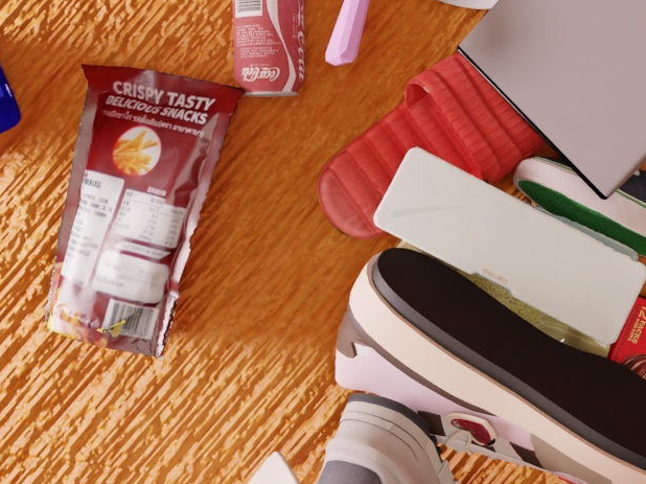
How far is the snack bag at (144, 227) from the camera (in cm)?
72.2
